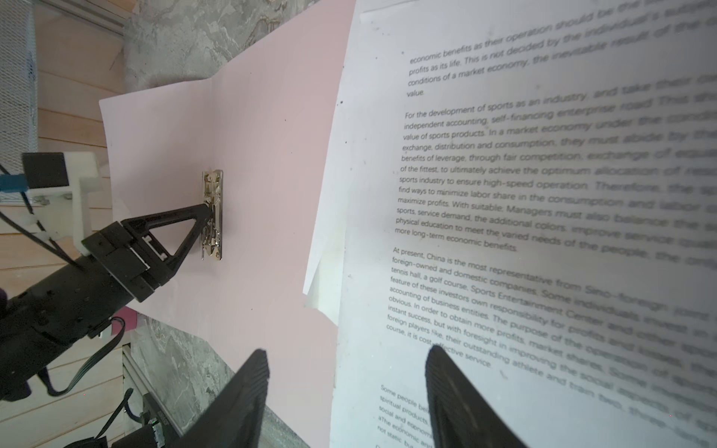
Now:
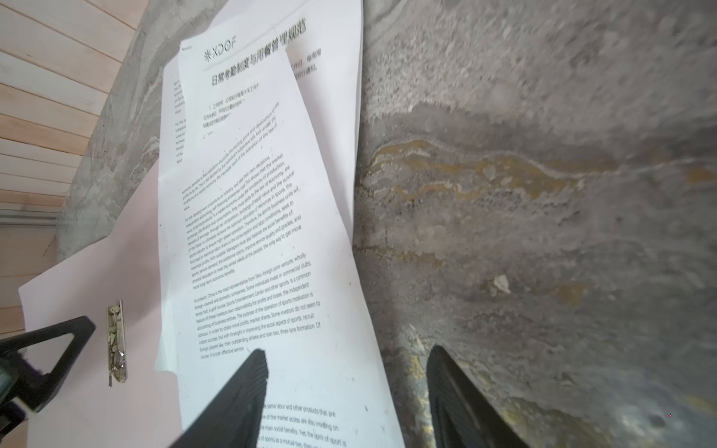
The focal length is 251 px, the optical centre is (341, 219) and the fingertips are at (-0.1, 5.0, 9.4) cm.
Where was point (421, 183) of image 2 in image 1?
out of view
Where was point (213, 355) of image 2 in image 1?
[413, 336]
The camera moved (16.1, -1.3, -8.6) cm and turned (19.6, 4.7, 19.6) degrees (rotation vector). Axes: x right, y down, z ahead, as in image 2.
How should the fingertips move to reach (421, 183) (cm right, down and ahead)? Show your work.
Same point in image 1: out of view, so can't triangulate
Estimated depth ≈ 12.2 cm
Right of the camera = (x - centre x) * depth / focal length = (421 - 341) * 12.2 / 251 = 3.9 cm
Down from the camera = (y - centre y) * depth / focal length = (183 - 219) * 12.2 / 251 = -1.7 cm
From the fingertips = (right, down, depth) - fingertips = (3.9, -1.7, 12.2) - (-0.1, 5.0, 9.4) = (4.0, -6.7, 2.8) cm
Between the fingers? no
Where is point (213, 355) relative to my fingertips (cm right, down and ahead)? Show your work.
Same point in image 1: (413, 336)
Lens distortion: small
Corrected for the turn = (413, 336) rotated by (-19.6, -4.7, -19.6) degrees = (464, 420)
Shift in x = 464 - 213 = 251 px
Pixels from centre = 464 - 341 = 123 px
Depth = (focal length * move right - pixels from centre * move ahead) / shift = (251 * 16.1 - 123 * (-8.6)) / 251 = (4041.1 - (-1057.8)) / 251 = 5098.9 / 251 = 20.3 cm
Right of the camera ≈ -10.4 cm
Down from the camera ≈ 10.3 cm
From the fingertips = (right, down, depth) - fingertips = (-10.4, 10.3, 20.3) - (-0.1, 5.0, 9.4) = (-10.3, 5.3, 10.9) cm
Between the fingers? no
